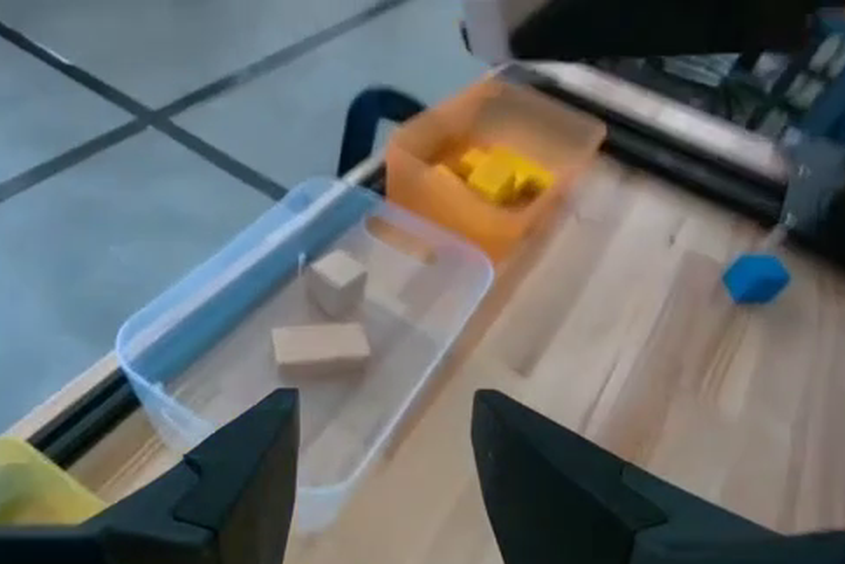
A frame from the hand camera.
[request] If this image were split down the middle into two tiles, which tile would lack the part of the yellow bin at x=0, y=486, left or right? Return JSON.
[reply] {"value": "right"}
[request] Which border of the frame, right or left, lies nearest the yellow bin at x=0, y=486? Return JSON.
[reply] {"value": "left"}
